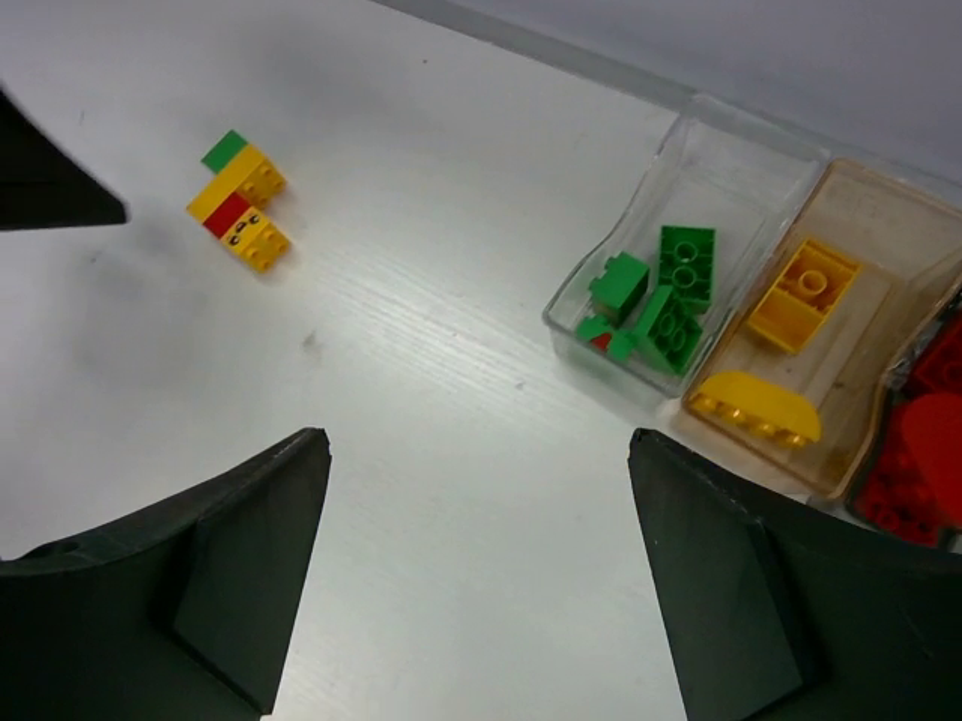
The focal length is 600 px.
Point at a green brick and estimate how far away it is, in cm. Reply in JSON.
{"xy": [232, 143], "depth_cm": 40.4}
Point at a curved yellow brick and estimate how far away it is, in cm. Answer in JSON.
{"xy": [749, 401], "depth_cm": 30.4}
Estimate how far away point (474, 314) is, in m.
0.378
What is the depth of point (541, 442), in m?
0.351
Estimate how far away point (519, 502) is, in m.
0.343
